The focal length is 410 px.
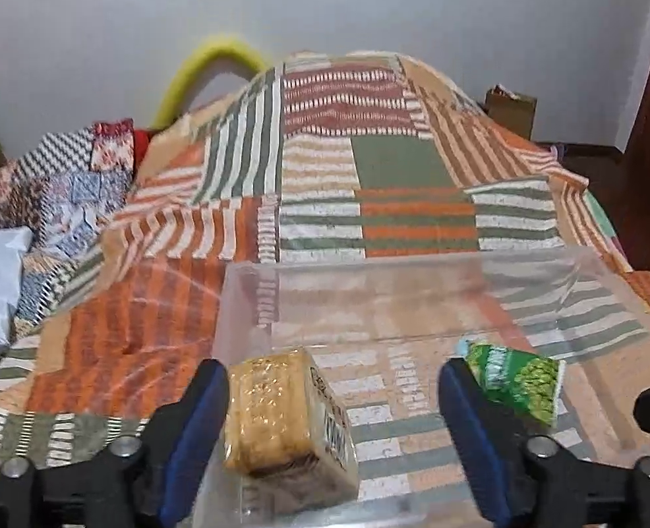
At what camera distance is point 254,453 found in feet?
0.488

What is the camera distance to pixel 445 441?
0.717ft

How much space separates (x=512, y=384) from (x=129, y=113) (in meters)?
1.574

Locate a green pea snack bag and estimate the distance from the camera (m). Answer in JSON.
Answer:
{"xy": [517, 378], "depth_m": 0.227}

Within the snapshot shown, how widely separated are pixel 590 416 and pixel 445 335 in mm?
127

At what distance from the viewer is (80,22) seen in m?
1.070

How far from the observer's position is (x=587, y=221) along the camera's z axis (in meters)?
0.449

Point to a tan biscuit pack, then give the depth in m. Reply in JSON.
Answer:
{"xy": [289, 424], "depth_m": 0.153}

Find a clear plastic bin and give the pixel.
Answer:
[401, 276]

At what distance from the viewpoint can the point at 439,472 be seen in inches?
7.98

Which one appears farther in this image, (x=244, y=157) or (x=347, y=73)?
(x=347, y=73)

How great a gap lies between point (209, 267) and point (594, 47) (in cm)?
209.6

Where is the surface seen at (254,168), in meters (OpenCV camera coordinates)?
(-0.081, -0.110, 0.455)

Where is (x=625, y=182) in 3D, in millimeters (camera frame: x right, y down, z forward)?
(1647, -448, 1749)

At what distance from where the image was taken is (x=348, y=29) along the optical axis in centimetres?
131.9

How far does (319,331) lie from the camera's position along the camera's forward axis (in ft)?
1.005

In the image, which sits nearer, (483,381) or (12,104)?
(483,381)

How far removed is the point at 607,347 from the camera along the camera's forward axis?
266 millimetres

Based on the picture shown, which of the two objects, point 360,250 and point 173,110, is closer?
point 360,250

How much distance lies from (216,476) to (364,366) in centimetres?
14.8
